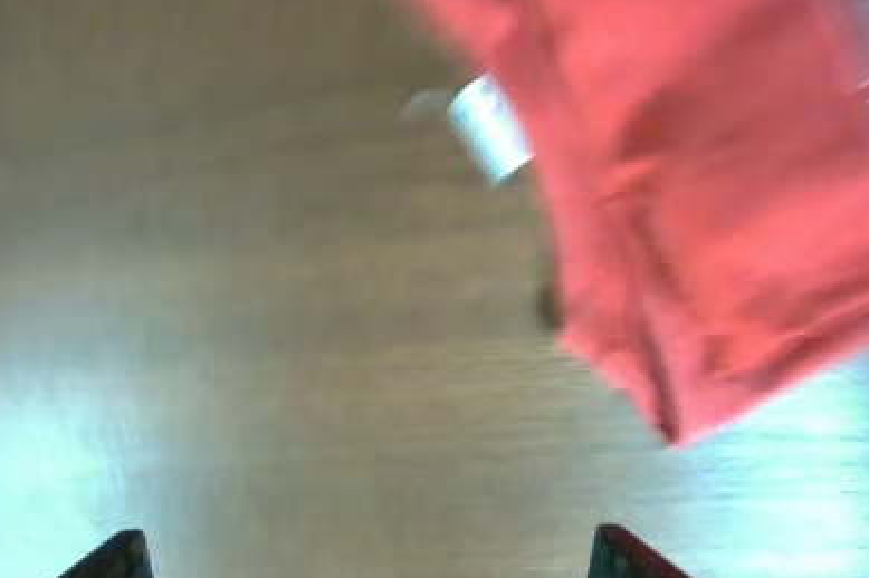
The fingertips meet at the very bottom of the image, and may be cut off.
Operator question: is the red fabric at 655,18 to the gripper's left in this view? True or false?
False
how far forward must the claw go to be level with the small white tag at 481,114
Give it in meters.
It's 0.173 m.
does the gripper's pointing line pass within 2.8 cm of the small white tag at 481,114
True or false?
False
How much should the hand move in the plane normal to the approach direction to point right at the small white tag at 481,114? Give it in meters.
Move 0.034 m right and 0.025 m up.
